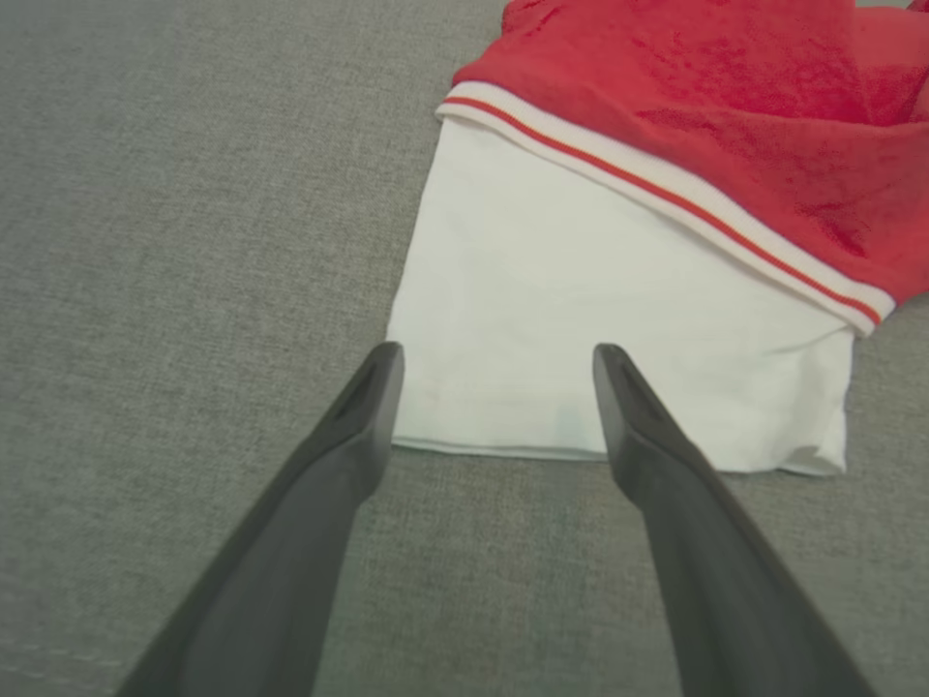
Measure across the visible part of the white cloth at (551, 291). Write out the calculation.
Actual span ~ 12.9 cm
Edges: (402, 281), (828, 312)
Span in pixels = sqrt((828 - 402)**2 + (312 - 281)**2) = 427 px
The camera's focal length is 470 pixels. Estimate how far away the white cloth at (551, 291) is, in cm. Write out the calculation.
Depth = focal length * actual span / span in pixels = 470 * 12.9 / 427 = 14.2 cm
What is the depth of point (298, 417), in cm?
12.1
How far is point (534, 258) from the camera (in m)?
0.145
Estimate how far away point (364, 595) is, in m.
0.109
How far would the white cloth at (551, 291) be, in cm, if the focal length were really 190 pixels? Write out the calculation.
Depth = focal length * actual span / span in pixels = 190 * 12.9 / 427 = 5.7 cm
